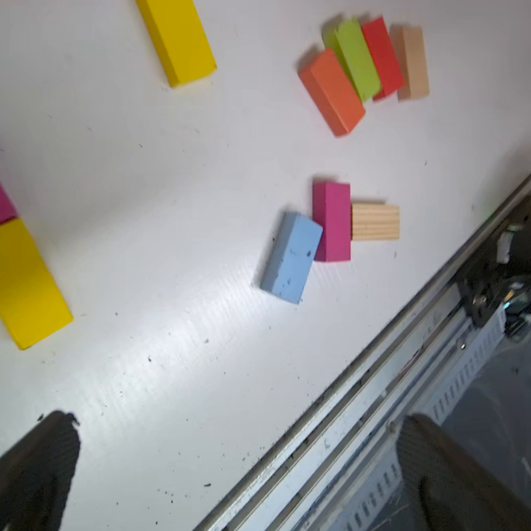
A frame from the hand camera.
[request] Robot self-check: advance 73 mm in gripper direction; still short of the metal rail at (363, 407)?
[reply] Yes
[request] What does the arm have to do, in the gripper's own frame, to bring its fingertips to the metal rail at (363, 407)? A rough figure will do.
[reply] Right: 0.11 m, down: 0.18 m, forward: 0.15 m
